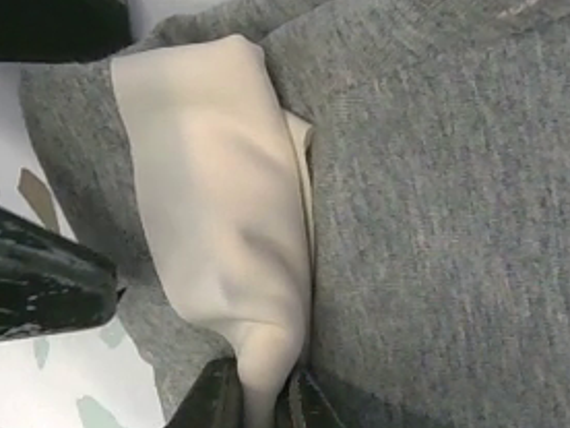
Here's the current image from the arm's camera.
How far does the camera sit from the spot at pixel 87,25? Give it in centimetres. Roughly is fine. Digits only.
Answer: 15
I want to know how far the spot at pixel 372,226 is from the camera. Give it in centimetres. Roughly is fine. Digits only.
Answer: 13
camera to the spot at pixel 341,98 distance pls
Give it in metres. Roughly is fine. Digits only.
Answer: 0.13
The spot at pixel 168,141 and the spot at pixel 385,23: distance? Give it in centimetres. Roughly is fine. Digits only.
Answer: 4
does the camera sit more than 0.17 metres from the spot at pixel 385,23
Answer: No.
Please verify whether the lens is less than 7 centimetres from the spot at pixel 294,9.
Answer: No.
